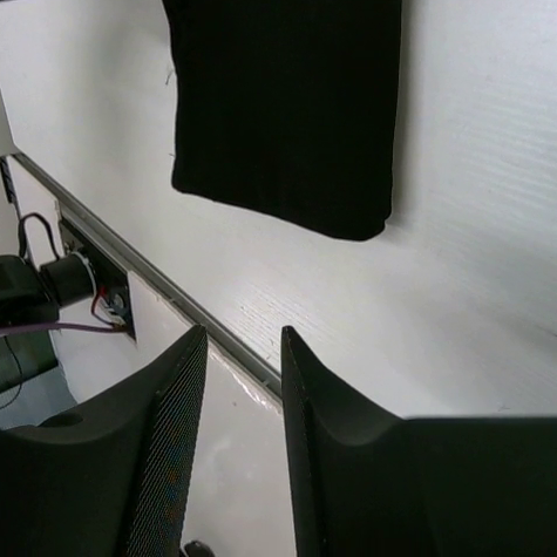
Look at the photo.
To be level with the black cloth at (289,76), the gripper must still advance 15.3 centimeters.
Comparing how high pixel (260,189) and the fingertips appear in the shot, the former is higher.
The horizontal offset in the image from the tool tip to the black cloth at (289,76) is 1.9 centimeters to the right.
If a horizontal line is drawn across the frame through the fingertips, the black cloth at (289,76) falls above it.
